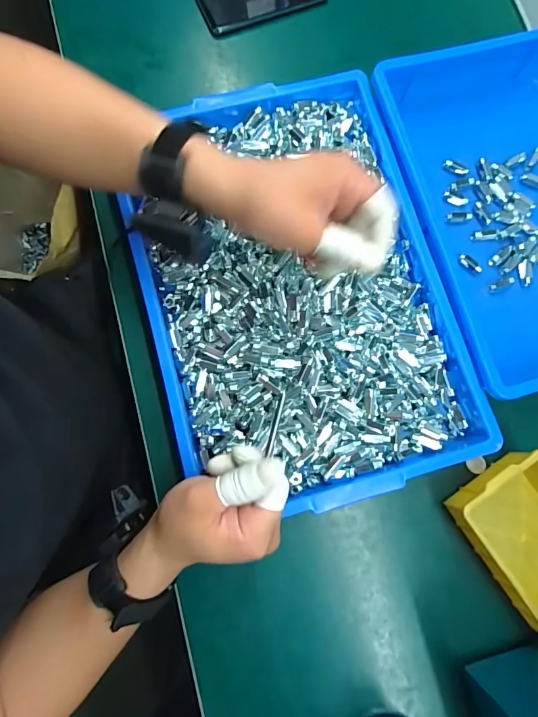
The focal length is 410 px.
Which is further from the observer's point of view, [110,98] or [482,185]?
[482,185]

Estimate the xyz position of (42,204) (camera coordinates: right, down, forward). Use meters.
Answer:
(-0.573, -0.390, 1.030)

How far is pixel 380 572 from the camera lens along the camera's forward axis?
0.397 m

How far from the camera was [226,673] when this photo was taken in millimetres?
376

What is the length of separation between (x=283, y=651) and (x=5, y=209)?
1.148m

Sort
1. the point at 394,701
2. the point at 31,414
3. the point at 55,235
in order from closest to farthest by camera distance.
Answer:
the point at 31,414 → the point at 394,701 → the point at 55,235

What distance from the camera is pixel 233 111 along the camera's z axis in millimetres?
444

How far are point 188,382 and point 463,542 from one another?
31.2 centimetres

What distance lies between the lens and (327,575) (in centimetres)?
39.7

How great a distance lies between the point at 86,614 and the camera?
13.96 inches

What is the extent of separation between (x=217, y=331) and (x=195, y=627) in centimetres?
28.0

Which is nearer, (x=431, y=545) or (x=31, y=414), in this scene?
(x=31, y=414)

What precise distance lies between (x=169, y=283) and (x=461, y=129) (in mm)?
432

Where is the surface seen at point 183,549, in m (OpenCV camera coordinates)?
(-0.060, 0.136, 0.289)

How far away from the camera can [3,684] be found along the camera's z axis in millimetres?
321

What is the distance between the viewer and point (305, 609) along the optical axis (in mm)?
391

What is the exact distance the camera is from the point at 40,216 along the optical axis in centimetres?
106.5

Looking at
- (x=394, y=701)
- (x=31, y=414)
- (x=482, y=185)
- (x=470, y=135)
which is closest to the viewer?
(x=31, y=414)

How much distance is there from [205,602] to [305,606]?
9.6 cm

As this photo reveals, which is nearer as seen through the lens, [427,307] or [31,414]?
[31,414]

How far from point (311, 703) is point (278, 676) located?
3.6 cm

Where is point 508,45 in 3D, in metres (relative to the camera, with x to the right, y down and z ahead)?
(0.261, -0.342, 0.445)

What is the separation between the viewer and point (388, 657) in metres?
0.382
